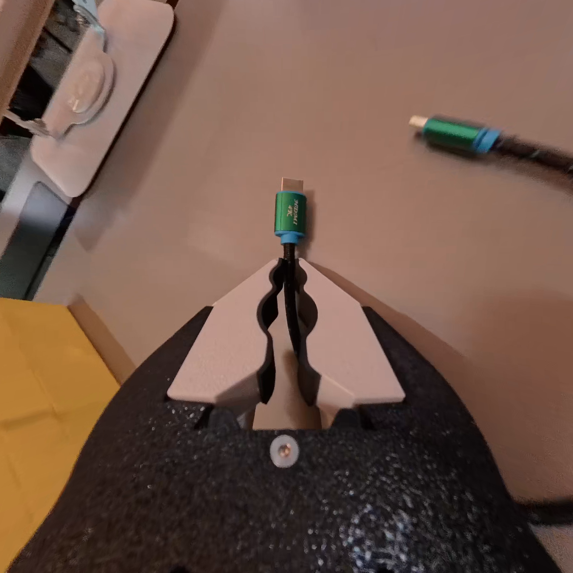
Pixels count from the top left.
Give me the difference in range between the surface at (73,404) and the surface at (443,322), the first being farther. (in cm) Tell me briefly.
Looks like 4.0 cm.
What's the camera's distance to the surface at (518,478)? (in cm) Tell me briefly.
Maybe 10.8 cm.
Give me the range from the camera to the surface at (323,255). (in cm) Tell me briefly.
The depth is 15.5 cm.
